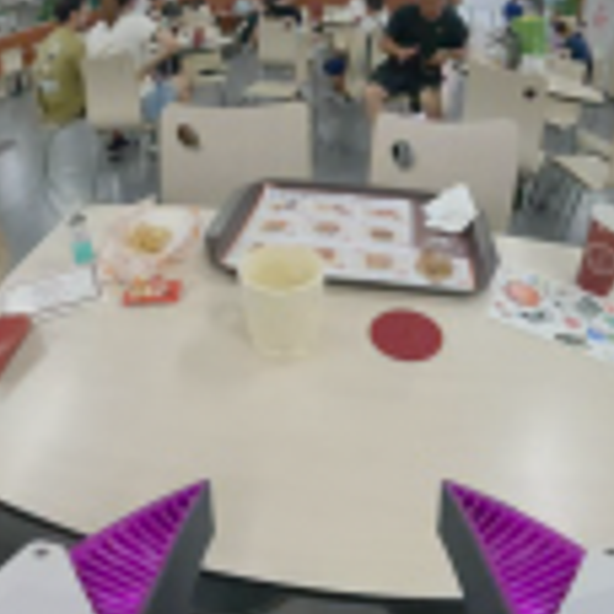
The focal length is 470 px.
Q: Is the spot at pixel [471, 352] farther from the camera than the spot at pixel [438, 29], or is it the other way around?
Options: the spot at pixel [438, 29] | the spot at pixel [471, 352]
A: the spot at pixel [438, 29]
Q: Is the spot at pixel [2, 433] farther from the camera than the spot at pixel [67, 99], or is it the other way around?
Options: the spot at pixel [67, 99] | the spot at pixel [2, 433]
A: the spot at pixel [67, 99]
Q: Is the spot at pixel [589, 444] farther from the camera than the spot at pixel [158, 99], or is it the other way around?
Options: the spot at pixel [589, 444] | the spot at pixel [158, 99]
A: the spot at pixel [158, 99]
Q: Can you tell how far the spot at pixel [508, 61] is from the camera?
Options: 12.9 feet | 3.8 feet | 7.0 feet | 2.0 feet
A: 7.0 feet
